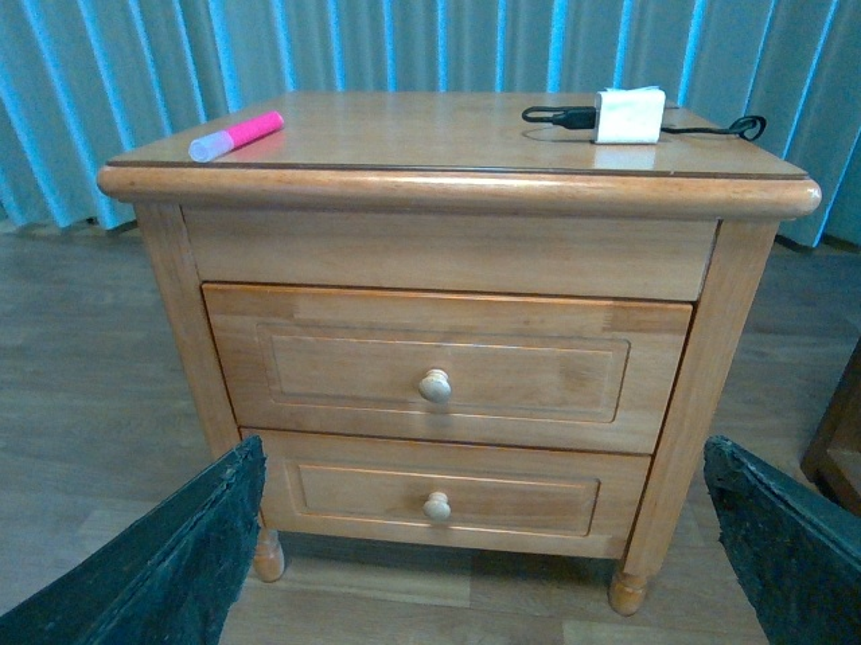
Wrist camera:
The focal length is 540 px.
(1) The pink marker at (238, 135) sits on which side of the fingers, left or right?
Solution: For the pink marker at (238, 135), it's left.
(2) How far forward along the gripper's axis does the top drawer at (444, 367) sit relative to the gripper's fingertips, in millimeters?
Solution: 278mm.
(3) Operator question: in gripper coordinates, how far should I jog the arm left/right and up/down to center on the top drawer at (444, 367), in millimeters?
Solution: You'd move 1mm to the right and 170mm down.
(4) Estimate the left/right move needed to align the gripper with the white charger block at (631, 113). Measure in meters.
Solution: Around 0.137m to the right.
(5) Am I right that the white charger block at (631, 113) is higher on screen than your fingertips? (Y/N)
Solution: Y.
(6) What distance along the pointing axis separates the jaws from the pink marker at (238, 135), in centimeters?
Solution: About 33.9cm, forward only.
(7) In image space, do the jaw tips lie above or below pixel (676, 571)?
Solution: The jaw tips appear above pixel (676, 571) in the camera image.
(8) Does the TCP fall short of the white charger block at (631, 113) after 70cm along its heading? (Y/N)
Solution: N
